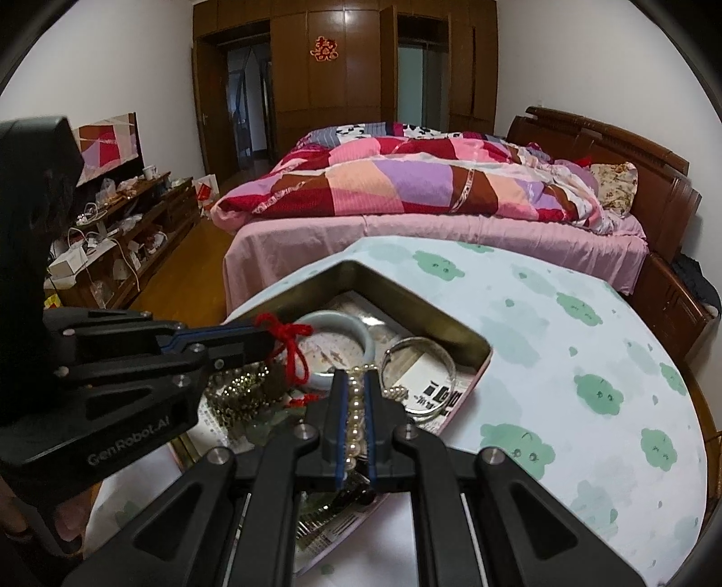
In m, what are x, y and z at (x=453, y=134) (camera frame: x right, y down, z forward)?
(0.791, -1.362, 1.751)

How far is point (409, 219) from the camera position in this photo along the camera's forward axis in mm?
781

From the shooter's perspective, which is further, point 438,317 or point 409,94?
point 409,94

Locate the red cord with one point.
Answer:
(293,350)

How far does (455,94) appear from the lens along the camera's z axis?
2.279m

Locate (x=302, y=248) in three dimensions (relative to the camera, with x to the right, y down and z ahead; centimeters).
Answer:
(-14.4, -17.3, 78.1)

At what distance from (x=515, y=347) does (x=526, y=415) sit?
0.071 meters

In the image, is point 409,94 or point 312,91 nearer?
point 312,91

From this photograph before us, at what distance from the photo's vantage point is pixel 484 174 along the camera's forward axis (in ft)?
2.777

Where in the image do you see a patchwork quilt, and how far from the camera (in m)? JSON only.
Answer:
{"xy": [406, 185], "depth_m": 0.776}

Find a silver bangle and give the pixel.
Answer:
[427,355]

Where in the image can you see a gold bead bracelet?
(239, 389)

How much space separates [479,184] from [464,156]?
282mm

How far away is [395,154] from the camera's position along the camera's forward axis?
937 mm

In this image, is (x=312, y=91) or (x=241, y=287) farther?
(x=312, y=91)

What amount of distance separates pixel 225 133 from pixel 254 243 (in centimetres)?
332.0

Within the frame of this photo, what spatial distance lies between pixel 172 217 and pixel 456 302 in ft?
6.741

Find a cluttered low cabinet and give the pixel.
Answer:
(118,226)

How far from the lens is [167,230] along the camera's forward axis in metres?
1.621

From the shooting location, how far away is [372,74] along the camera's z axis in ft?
7.297

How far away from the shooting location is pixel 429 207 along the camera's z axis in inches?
31.22

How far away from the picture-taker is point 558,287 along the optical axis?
0.930ft
